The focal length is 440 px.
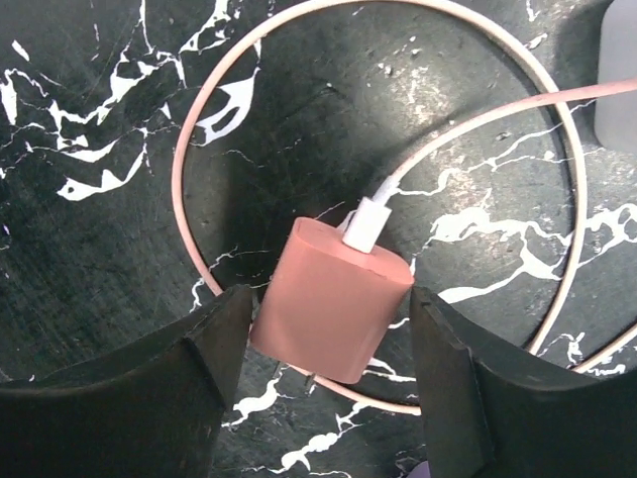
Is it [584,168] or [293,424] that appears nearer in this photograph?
[584,168]

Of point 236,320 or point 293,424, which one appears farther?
point 293,424

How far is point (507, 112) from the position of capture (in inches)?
5.44

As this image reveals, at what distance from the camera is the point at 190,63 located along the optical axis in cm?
14.1

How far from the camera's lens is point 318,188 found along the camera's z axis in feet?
0.500

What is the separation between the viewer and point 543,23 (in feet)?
0.433

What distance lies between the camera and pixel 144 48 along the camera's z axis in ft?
0.460

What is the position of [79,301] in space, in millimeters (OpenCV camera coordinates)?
(-90, 24, 170)

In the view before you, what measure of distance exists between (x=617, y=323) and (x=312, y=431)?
13.3cm

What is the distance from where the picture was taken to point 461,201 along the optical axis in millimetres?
152

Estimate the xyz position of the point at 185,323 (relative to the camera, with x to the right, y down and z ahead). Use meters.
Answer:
(-0.032, 0.020, 0.108)

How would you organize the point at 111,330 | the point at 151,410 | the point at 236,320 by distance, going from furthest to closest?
the point at 111,330
the point at 236,320
the point at 151,410

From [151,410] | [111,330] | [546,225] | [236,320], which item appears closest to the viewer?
[151,410]

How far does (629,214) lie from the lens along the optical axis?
0.150m

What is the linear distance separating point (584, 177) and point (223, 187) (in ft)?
0.409

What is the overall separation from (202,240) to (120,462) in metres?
0.100

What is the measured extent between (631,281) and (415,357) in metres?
0.099

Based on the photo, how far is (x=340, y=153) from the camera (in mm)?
148

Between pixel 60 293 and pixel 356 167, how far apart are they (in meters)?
0.120

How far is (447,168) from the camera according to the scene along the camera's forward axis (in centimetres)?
14.8

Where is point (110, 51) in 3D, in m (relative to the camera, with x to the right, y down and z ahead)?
(-0.065, -0.058, 0.141)

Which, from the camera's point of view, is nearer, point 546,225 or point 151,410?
point 151,410
